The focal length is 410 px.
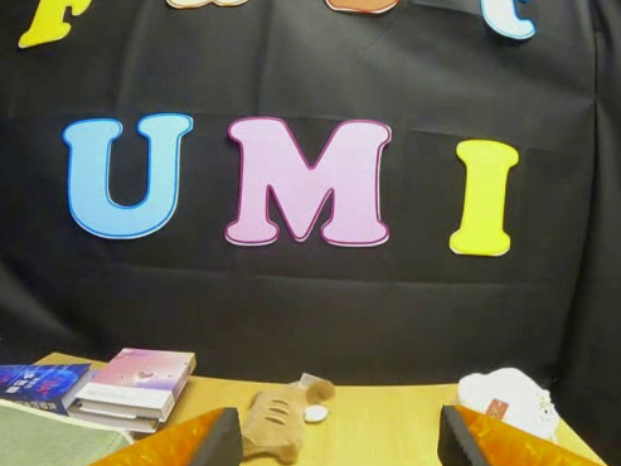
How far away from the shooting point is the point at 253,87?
0.865m

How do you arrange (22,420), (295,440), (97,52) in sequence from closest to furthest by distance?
(22,420) → (295,440) → (97,52)

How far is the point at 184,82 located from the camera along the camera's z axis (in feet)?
2.823

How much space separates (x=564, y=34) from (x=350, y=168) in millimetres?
781

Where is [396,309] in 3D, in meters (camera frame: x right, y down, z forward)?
(0.192, 0.198, 0.908)

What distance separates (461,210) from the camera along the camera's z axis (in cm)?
90.7

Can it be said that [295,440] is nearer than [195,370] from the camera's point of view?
Yes

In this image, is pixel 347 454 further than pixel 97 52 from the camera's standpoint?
No

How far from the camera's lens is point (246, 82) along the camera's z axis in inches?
34.01

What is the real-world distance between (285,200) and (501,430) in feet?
2.624

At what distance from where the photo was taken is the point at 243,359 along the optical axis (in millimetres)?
905

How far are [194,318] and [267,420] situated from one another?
40.1 centimetres

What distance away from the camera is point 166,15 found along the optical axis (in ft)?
2.771

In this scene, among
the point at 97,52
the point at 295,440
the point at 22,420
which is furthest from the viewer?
the point at 97,52

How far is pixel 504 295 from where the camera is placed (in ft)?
3.035

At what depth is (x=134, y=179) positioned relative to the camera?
874 millimetres

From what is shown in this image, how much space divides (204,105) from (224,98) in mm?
48

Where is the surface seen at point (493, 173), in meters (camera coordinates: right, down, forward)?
(0.429, -0.166, 0.903)

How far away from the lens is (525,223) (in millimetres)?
917

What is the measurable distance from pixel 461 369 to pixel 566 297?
14.33 inches

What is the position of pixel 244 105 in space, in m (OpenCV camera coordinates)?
(-0.149, -0.323, 0.868)

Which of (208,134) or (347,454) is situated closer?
(347,454)

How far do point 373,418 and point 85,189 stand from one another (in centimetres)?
84.0
